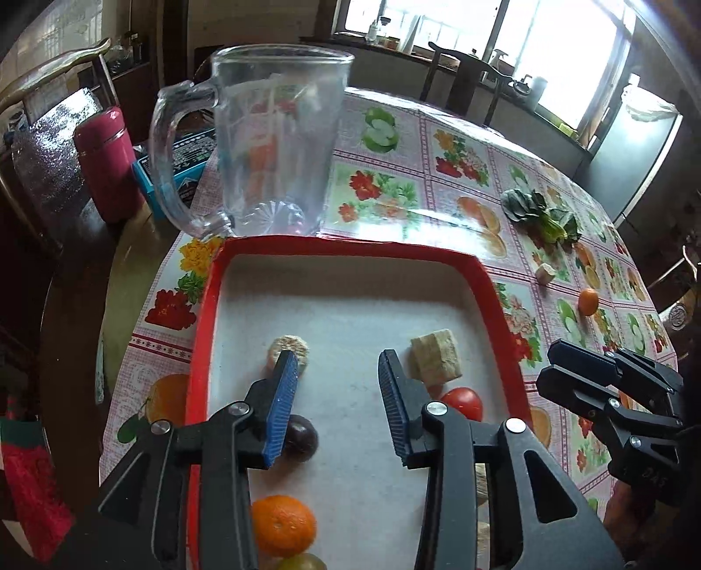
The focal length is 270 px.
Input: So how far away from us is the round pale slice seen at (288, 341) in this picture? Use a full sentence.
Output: The depth of the round pale slice seen at (288, 341) is 14.2 centimetres.
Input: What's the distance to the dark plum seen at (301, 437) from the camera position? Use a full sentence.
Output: The distance between the lens and the dark plum seen at (301, 437) is 12.0 centimetres.
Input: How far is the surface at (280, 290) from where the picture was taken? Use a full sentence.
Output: The range from the camera to the surface at (280, 290) is 18.6 centimetres.
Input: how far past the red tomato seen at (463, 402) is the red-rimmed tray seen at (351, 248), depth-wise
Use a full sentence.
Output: Subtracting the depth of the red tomato seen at (463, 402) from that of the red-rimmed tray seen at (351, 248) gives 5.6 centimetres.
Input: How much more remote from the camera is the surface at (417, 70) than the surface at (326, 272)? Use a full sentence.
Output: Measured from the camera, the surface at (417, 70) sits behind the surface at (326, 272) by 80.3 centimetres.
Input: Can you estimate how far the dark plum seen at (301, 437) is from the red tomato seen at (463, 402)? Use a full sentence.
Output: Between the red tomato seen at (463, 402) and the dark plum seen at (301, 437), the distance is 9.4 centimetres.
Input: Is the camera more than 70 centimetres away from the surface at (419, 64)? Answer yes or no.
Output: yes
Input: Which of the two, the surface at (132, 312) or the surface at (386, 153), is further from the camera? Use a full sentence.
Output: In terms of distance to the camera, between the surface at (132, 312) and the surface at (386, 153) the larger belongs to the surface at (386, 153).
